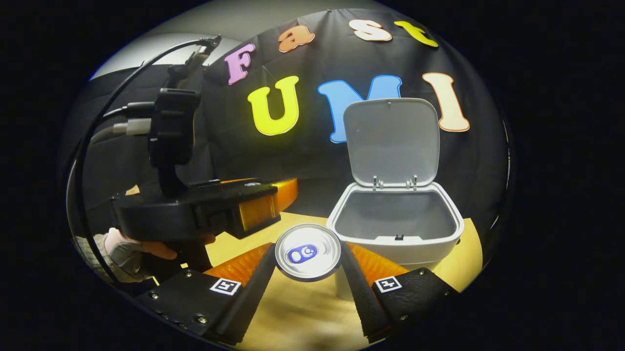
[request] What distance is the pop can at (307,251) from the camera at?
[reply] 125 mm
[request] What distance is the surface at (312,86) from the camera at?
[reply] 544 mm
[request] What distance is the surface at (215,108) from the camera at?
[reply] 708 mm
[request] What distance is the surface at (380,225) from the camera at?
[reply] 369 mm
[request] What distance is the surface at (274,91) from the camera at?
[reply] 587 mm
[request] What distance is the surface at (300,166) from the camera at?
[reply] 698 mm
